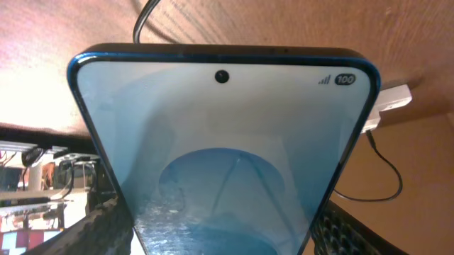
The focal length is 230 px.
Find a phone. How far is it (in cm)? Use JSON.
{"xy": [225, 123], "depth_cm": 6.6}
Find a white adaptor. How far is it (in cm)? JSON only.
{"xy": [394, 96], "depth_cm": 39.2}
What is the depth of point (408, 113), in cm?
61.1
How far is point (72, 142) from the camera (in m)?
0.421
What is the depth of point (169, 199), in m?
0.085
